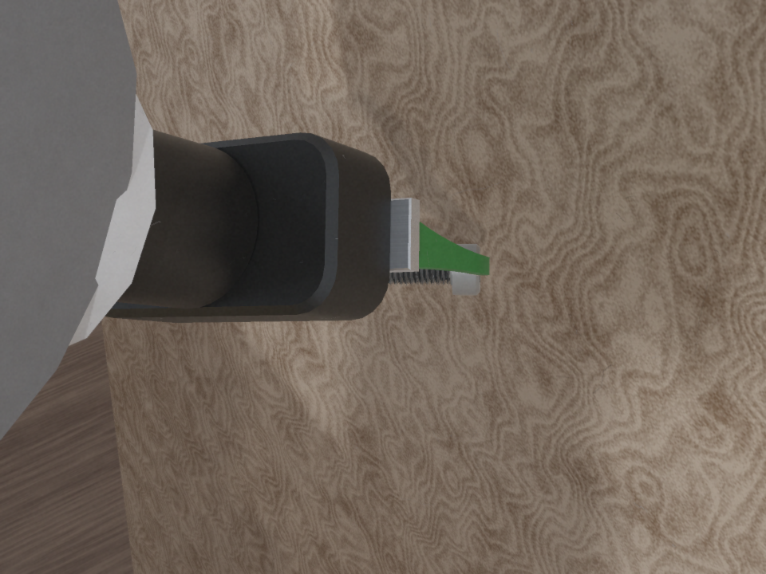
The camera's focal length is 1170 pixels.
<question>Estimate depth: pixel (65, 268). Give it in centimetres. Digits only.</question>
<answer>22.4</answer>
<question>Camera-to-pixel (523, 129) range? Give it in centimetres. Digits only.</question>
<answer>43.2</answer>
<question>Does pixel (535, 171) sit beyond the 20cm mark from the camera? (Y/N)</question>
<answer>Y.</answer>
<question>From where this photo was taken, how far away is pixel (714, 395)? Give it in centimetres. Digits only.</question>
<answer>40.0</answer>
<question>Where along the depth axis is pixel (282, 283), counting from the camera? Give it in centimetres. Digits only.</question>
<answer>30.2</answer>
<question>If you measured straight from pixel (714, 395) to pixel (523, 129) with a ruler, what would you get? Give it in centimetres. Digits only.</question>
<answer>11.8</answer>
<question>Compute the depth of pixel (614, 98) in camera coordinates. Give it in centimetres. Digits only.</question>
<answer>38.6</answer>
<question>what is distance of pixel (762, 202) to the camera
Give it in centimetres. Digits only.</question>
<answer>35.0</answer>
